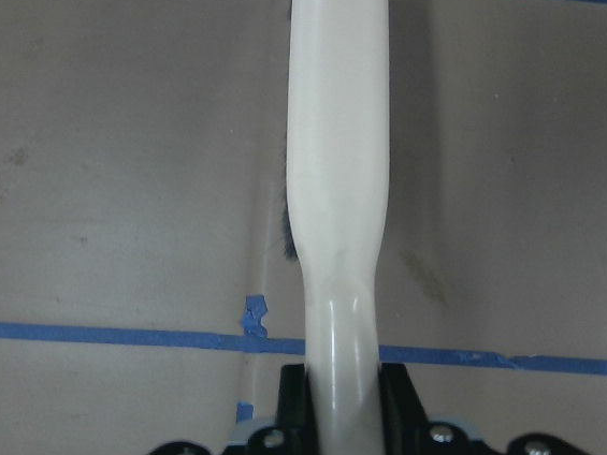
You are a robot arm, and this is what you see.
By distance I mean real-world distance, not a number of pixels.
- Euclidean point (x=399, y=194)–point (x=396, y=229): 22mm.
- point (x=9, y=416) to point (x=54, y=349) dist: 51mm.
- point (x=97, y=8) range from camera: 309mm.
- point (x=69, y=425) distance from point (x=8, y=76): 221mm.
